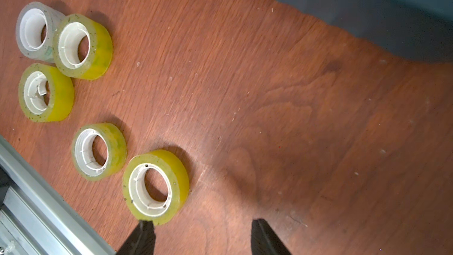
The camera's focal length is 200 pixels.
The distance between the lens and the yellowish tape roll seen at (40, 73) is 17.9 cm.
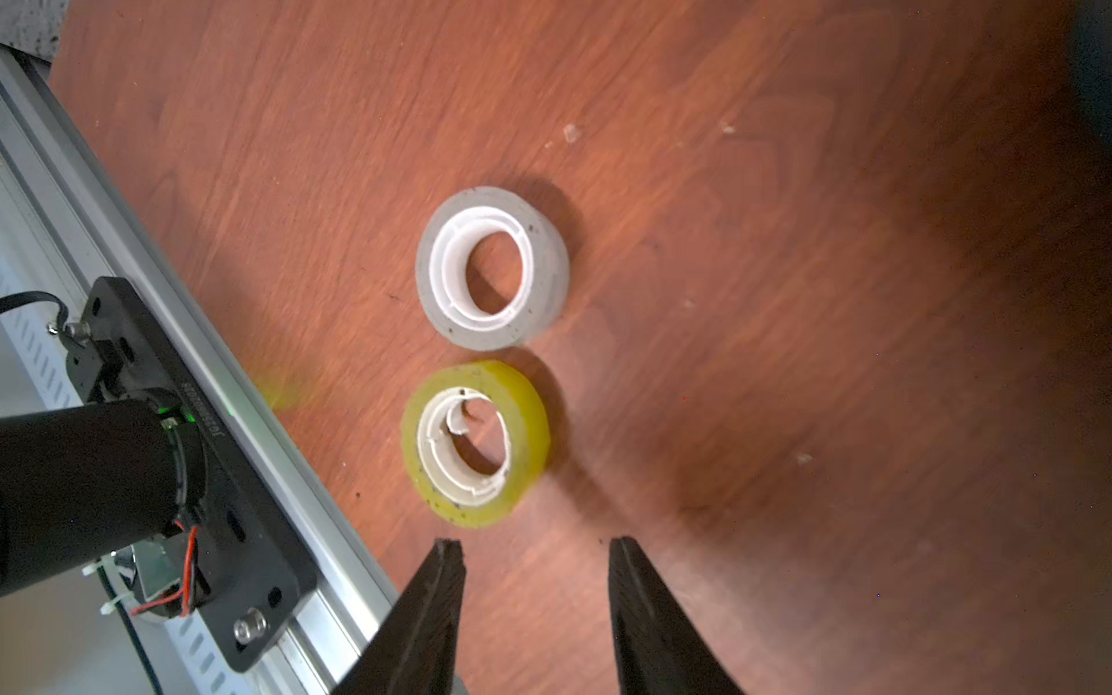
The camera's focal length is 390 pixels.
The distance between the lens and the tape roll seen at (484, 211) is 11.8 cm.
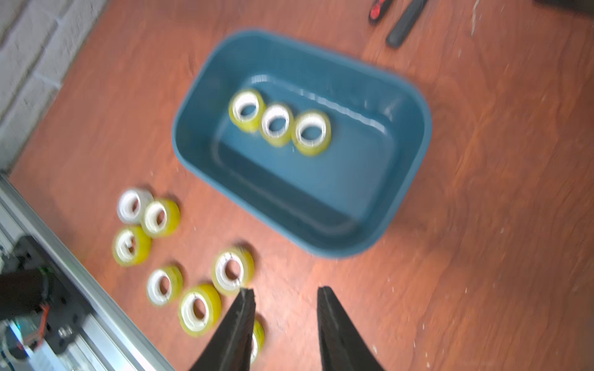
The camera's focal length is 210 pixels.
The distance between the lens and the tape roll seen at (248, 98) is 27.6 cm.
